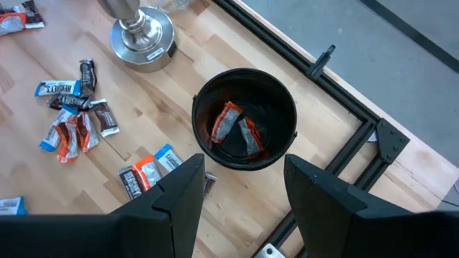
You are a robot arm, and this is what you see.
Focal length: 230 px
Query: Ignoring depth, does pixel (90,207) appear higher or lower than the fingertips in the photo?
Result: Lower.
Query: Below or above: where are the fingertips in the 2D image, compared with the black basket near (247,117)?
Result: Below.
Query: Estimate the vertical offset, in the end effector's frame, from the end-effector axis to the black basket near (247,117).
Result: Down: 3.1 in.
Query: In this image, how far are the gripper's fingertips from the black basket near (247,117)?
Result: 13.0 in.
